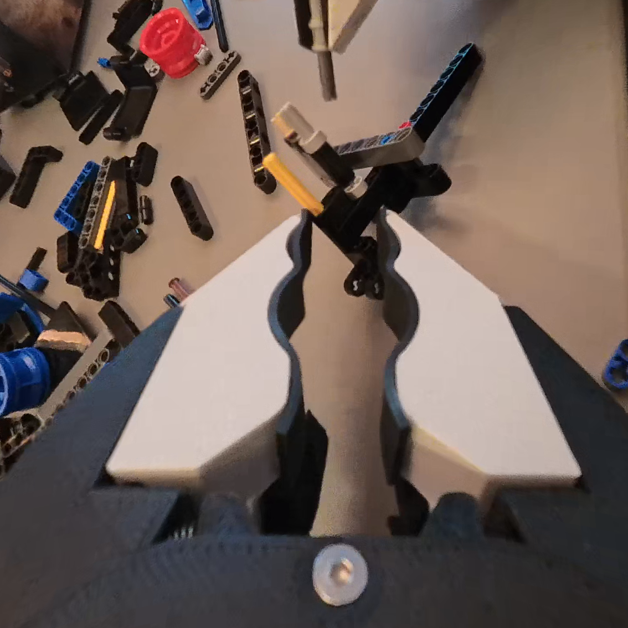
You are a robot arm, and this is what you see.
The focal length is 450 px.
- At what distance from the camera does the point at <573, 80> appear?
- From the viewpoint of this photo, the point at <573, 80> is 14.9 centimetres away.
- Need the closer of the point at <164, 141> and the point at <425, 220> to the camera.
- The nearer to the camera, of the point at <164, 141> and the point at <425, 220>, is the point at <425, 220>.
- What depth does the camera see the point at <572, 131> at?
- The z-distance from the camera to the point at <572, 131> is 14.6 centimetres.
